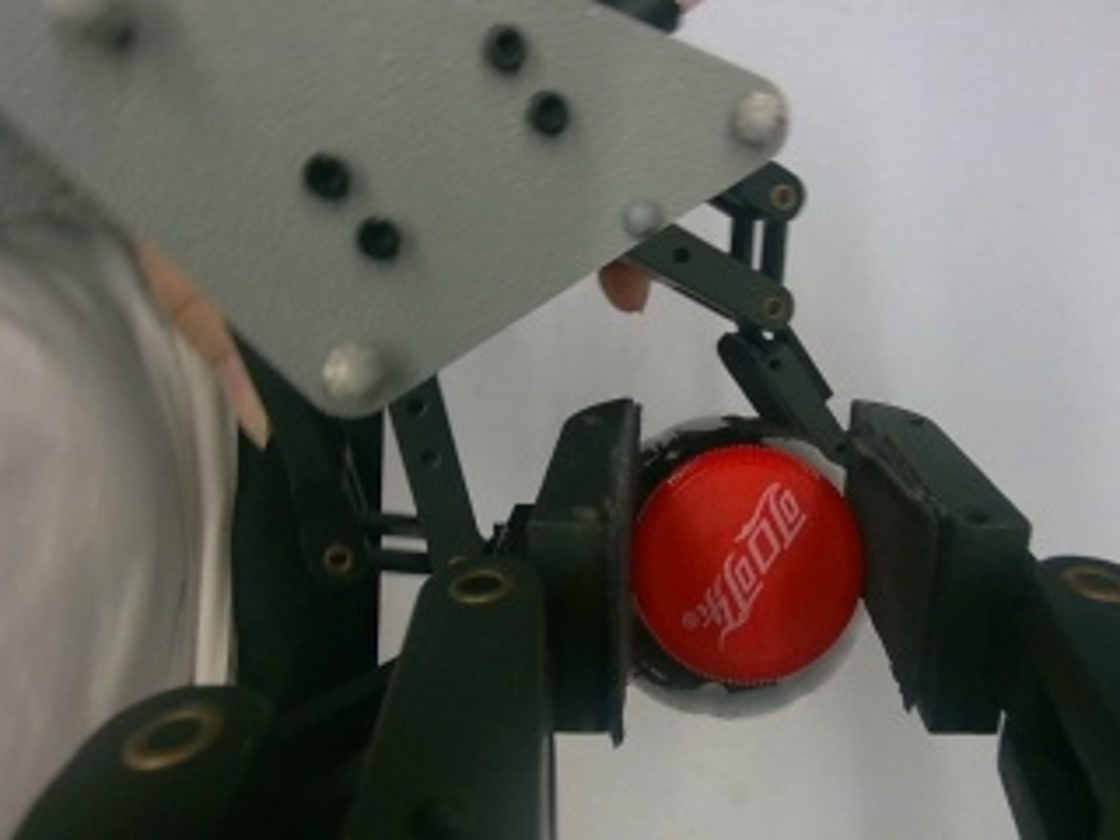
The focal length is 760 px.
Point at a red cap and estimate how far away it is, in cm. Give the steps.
Location: (750, 561)
Edge pixels: (749, 449), (749, 684)
Apparent size = 684 - 449 = 235 px
Real size ≈ 2.8 cm
Distance from the camera = focal length × real size / apparent size = 760 × 2.8 / 235 = 9.1 cm
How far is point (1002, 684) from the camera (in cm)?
7.7
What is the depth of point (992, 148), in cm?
32.2
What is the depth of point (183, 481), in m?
0.308
